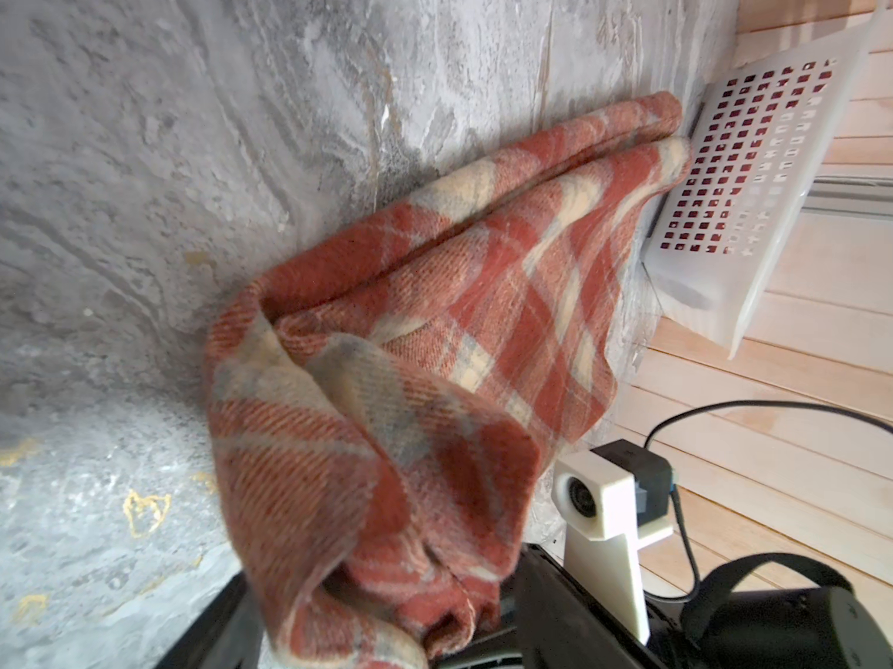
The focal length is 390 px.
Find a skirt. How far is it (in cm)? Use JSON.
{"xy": [447, 340], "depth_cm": 18.4}
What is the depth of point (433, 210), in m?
0.155
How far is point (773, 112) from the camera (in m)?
0.349
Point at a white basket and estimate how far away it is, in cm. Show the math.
Position in the image: (751, 182)
Opposite edges: (696, 128), (814, 180)
Size in pixels = sqrt((814 - 696)**2 + (180 - 128)**2) = 129 px
Actual size ~ 11.7 cm
Distance = focal length * actual size / size in pixels = 390 * 11.7 / 129 = 35.4 cm
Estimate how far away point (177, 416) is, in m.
0.120
